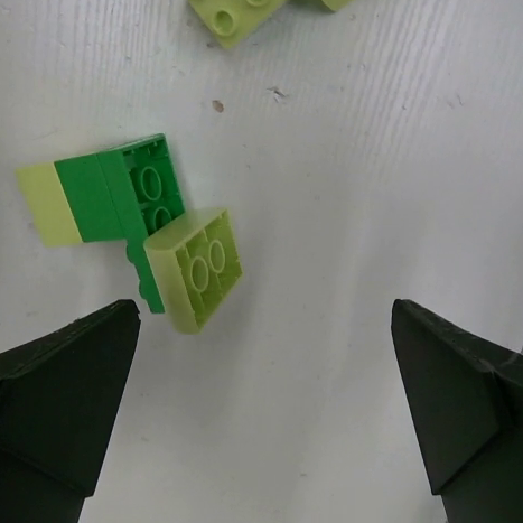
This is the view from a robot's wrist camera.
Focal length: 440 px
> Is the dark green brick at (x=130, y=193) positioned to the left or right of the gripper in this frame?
left
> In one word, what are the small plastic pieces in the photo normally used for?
Building
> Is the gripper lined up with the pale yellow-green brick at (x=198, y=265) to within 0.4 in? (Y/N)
N
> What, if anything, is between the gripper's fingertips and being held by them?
The gripper isn't holding anything; its jaws are open and empty.
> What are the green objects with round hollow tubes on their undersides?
Toy building bricks
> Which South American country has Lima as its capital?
Peru
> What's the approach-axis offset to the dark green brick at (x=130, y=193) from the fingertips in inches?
1.3 in
